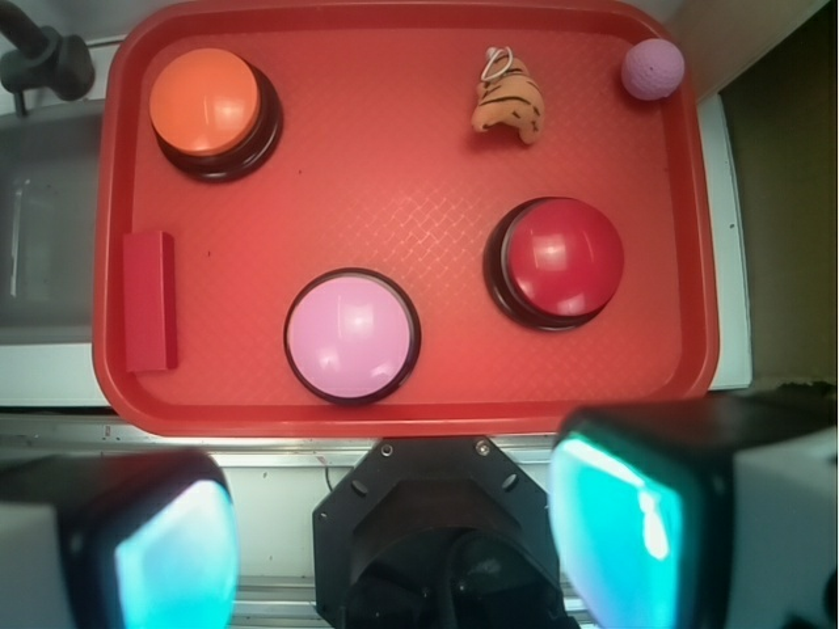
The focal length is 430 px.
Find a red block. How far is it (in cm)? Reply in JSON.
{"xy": [151, 300], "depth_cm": 27.4}
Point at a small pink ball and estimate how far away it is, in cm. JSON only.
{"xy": [654, 66], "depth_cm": 26.8}
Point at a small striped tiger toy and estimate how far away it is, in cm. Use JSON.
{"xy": [509, 101], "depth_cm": 25.5}
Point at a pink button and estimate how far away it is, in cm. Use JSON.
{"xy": [351, 336], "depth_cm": 25.1}
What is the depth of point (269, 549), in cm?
28.0
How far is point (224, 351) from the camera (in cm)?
28.4
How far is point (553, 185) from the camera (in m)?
0.29
